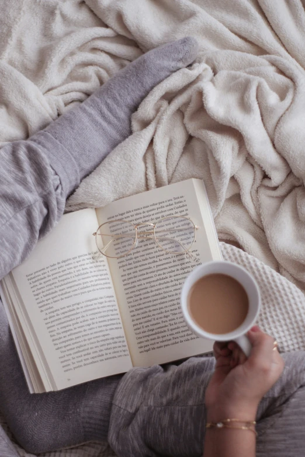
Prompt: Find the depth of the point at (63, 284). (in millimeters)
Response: 856 mm.

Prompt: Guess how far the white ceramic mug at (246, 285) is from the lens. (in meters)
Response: 0.743 m.

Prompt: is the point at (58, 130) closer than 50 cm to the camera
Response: No.

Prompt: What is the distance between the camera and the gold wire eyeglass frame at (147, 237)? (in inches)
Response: 34.3 in.

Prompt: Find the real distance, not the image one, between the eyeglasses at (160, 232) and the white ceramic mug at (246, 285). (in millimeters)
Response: 172 mm.

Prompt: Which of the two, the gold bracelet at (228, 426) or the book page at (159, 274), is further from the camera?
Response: The book page.

